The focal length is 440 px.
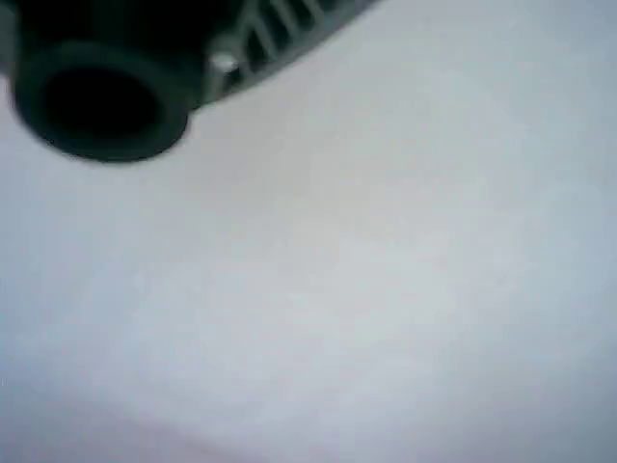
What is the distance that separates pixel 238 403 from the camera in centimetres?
19.9

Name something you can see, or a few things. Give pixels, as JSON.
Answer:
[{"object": "black sleeve", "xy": [97, 103]}]

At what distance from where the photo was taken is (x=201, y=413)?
0.198 metres

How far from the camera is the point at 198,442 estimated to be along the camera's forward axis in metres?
0.192

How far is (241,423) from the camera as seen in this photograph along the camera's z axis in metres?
0.194

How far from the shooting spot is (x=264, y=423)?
0.632 feet

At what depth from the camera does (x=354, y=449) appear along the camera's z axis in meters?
0.183

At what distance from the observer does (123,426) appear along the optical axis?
19.8 centimetres
